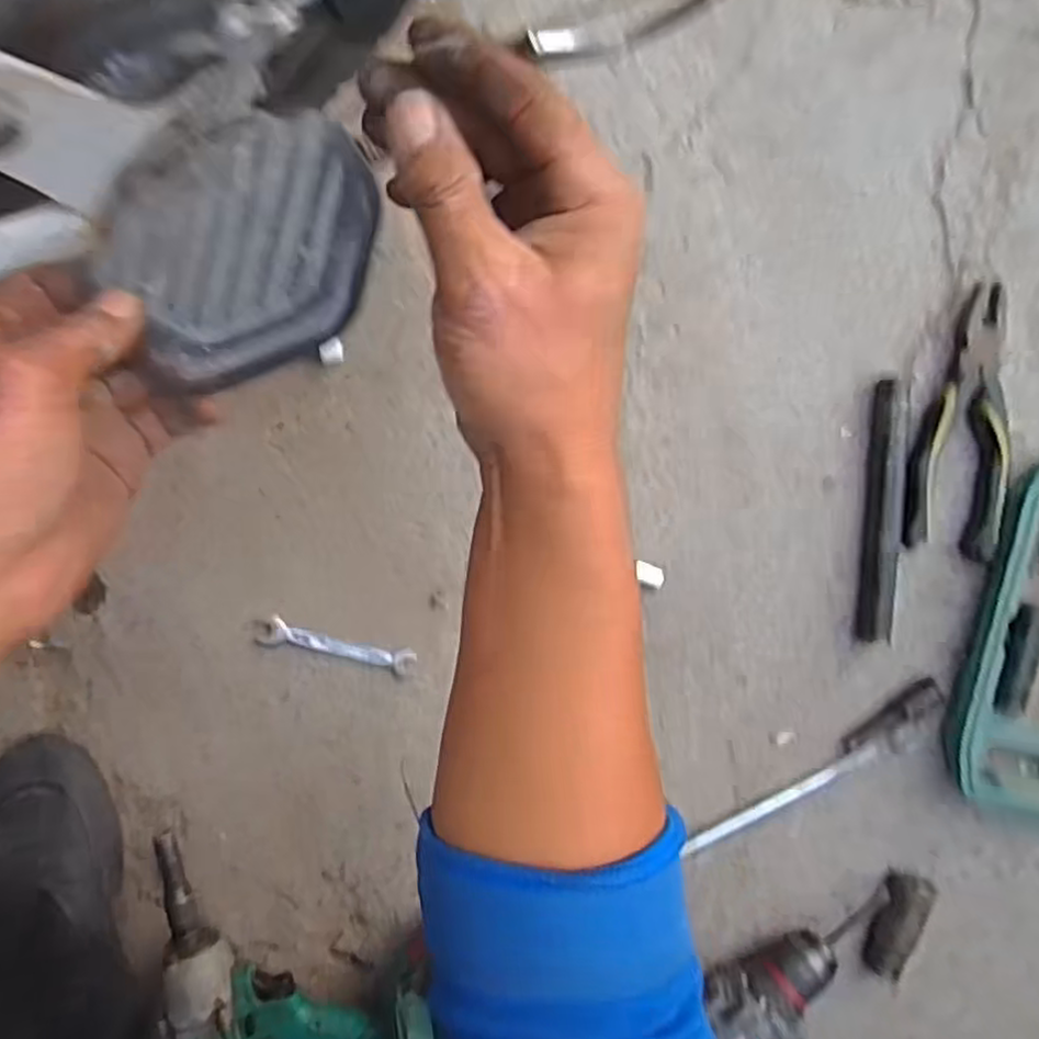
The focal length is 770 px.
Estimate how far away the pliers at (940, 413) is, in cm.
54.9
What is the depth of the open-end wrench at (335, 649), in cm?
56.8
